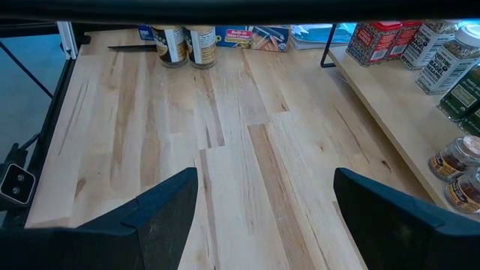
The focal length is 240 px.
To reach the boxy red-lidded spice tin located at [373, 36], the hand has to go right.
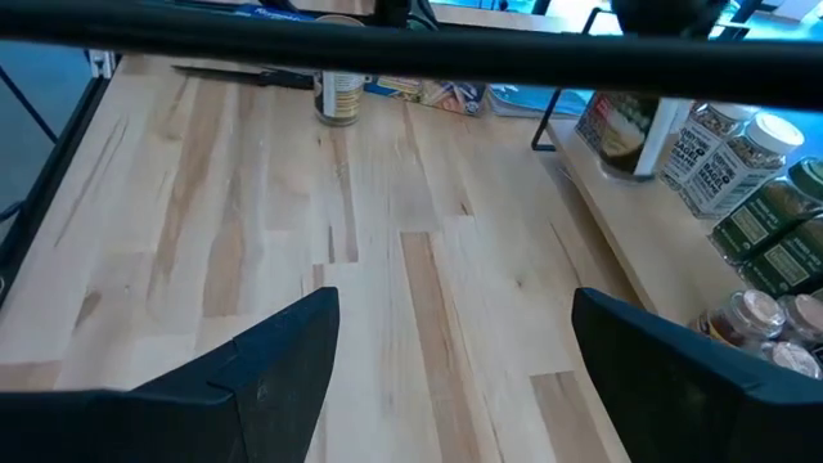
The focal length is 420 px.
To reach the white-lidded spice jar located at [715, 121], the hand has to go right.
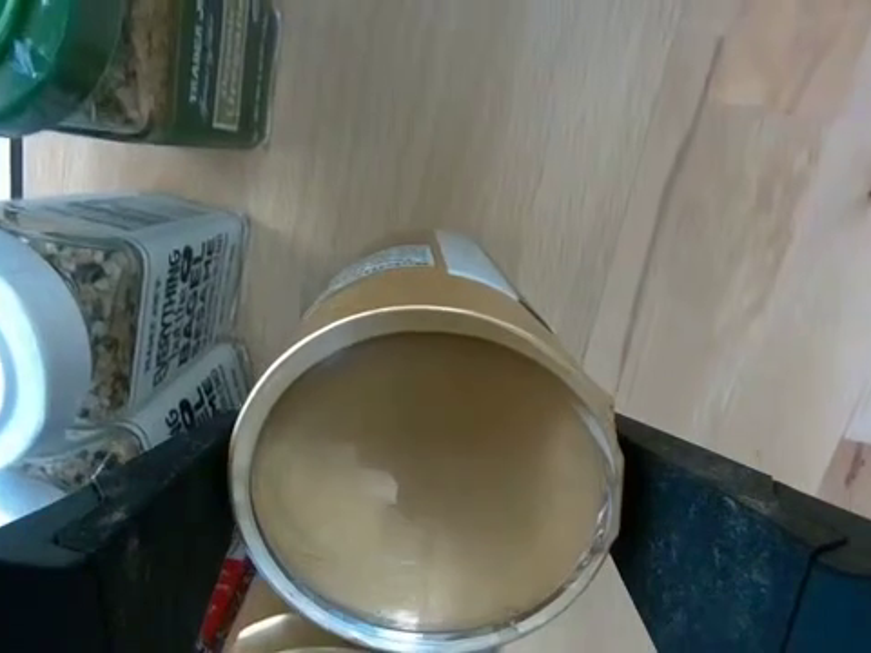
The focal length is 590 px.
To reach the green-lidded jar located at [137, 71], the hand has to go left.
